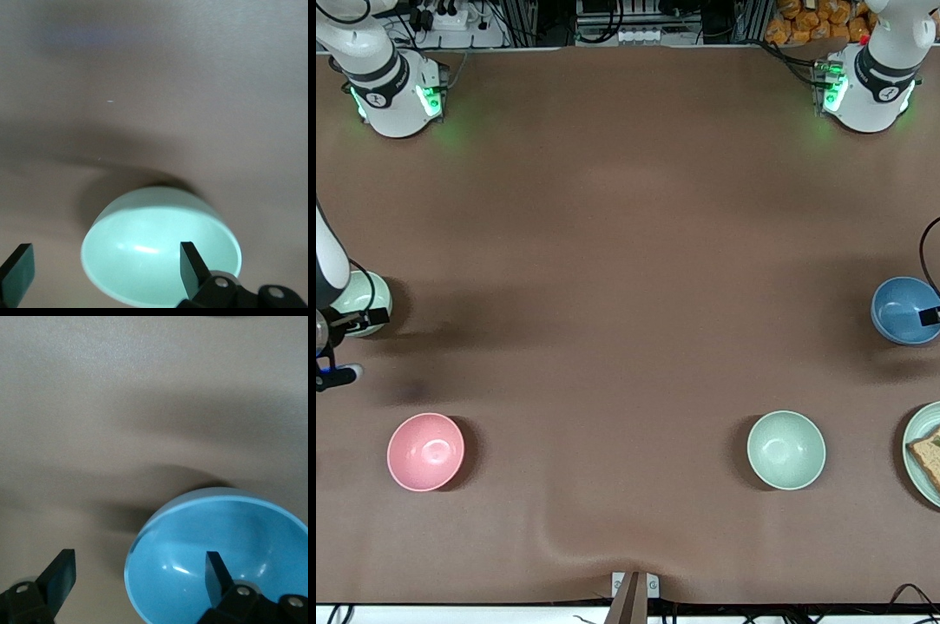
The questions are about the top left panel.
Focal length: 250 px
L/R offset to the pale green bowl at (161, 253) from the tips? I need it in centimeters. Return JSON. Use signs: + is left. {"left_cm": -5.3}
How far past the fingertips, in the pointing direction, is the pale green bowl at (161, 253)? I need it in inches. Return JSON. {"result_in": 4.0}
